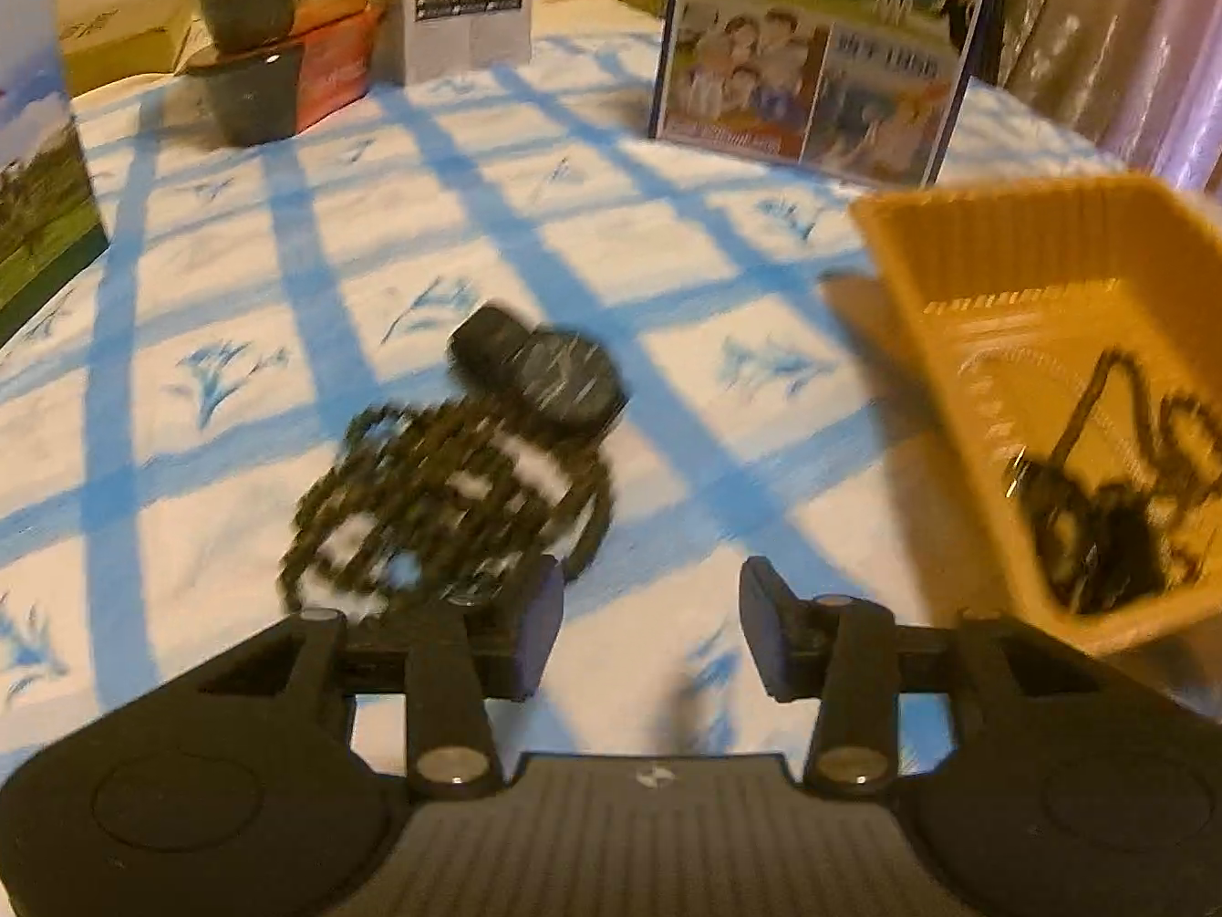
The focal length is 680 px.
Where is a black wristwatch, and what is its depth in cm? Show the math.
Location: (562, 372)
Opposite edges: (466, 320), (615, 421)
Apparent size = √((615 − 466)² + (421 − 320)²) = 180 px
Physical size ≈ 7.5 cm
Depth = focal length × physical size ÷ apparent size = 680 × 7.5 ÷ 180 = 28.3 cm
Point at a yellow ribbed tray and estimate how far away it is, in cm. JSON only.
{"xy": [972, 254], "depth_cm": 35.2}
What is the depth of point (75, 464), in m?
0.218
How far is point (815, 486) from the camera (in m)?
0.264
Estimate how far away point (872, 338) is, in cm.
34.1
